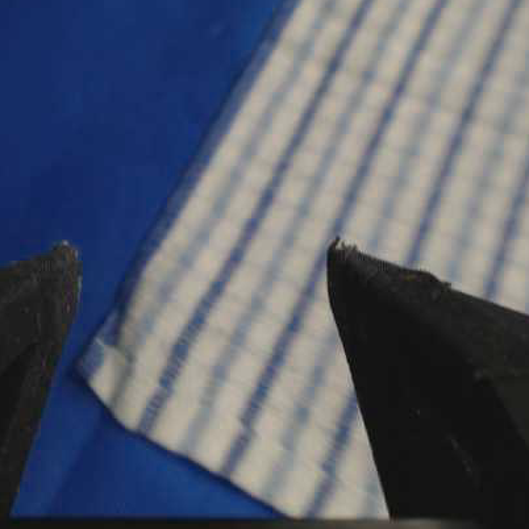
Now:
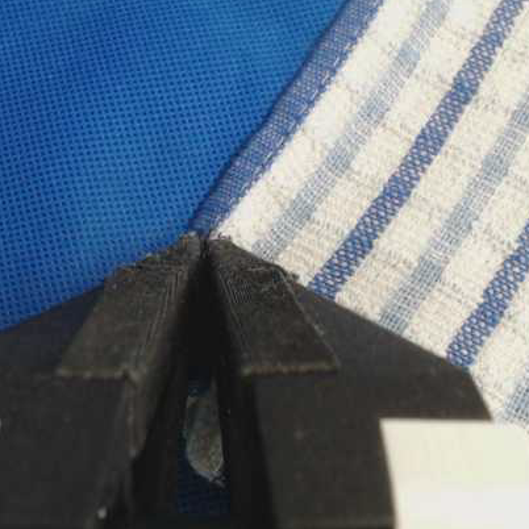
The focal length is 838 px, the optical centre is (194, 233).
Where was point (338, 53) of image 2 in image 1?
[169, 221]
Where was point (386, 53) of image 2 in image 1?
[196, 219]
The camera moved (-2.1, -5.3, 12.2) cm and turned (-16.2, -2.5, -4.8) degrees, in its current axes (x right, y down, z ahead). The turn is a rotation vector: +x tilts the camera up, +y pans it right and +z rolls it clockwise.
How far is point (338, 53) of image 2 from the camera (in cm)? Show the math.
Match in image 1: (169, 221)
Lens distortion: small
Without the rotation = (169, 221) rotated by (16.2, 2.5, 4.8) degrees = (217, -24)
Shift in x = 217 − 338 = -121 px
Pixels from centre = 217 − 194 = 23 px
Depth = (focal length × move right − pixels from centre × move ahead) ÷ shift = (838 × (-2.1) − 23 × 12.2) ÷ (-121) = (-1759.8 − 280.6) ÷ (-121) = -2040.4 ÷ (-121) = 16.9 cm
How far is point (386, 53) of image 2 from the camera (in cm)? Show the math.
Match in image 1: (196, 219)
Lens distortion: small
Without the rotation = (196, 219) rotated by (16.2, 2.5, 4.8) degrees = (245, -24)
Shift in x = 245 − 386 = -141 px
Pixels from centre = 245 − 194 = 51 px
Depth = (focal length × move right − pixels from centre × move ahead) ÷ shift = (838 × (-2.1) − 51 × 12.2) ÷ (-141) = (-1759.8 − 622.2) ÷ (-141) = -2382 ÷ (-141) = 16.9 cm
